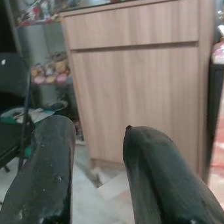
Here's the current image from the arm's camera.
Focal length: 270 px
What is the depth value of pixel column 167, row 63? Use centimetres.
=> About 101.3 centimetres.
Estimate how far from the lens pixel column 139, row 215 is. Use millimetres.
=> About 84 millimetres.
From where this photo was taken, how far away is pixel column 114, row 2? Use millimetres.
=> About 1024 millimetres.
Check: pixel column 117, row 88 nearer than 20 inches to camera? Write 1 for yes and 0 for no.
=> 0
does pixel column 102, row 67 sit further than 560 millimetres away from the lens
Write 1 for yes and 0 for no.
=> 1
